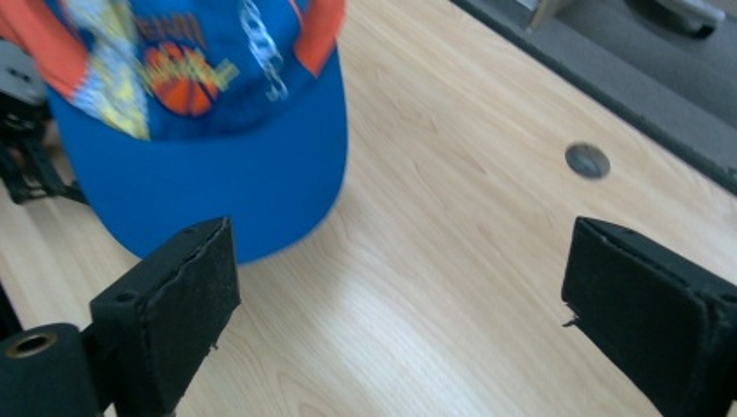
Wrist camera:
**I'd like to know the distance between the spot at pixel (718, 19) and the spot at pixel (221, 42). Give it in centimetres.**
195.5 cm

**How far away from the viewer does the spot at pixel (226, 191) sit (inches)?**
7.8 in

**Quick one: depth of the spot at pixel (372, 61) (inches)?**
18.4 in

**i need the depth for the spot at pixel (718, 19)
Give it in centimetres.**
140.7 cm

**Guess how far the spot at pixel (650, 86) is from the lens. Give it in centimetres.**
131.4 cm

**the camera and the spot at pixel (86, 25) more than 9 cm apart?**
yes

